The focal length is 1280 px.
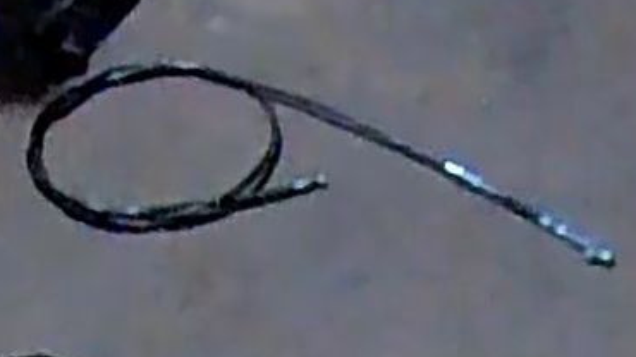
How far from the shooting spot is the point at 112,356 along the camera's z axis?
115.0 cm

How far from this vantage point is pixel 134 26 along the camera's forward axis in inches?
52.91

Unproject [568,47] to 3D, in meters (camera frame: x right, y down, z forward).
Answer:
(0.290, -0.153, 1.485)

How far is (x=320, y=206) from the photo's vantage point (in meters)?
1.209

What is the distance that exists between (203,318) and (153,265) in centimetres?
7.4

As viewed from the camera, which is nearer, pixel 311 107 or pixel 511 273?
pixel 511 273

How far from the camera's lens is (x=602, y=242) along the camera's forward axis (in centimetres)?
116.7

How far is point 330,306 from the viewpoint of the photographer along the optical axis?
3.791 feet

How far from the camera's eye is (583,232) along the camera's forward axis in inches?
45.94

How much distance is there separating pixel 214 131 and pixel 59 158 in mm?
159

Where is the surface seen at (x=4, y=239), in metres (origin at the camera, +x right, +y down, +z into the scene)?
(-0.294, 0.057, 1.197)

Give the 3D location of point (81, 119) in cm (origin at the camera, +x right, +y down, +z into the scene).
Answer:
(-24.1, -6.0, 129.9)

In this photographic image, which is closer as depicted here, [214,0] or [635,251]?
[635,251]

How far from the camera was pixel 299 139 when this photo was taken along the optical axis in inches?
52.05

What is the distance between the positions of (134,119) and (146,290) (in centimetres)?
21.8

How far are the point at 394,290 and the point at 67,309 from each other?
29.8 centimetres

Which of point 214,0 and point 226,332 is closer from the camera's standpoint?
point 226,332

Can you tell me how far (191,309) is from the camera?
1.164 meters

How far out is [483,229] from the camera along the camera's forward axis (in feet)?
3.923

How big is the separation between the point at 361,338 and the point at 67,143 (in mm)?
376

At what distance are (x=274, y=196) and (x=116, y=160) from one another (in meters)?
0.186

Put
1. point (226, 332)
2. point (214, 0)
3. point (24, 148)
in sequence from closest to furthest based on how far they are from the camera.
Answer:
point (226, 332), point (24, 148), point (214, 0)

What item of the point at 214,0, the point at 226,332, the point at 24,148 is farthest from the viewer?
the point at 214,0
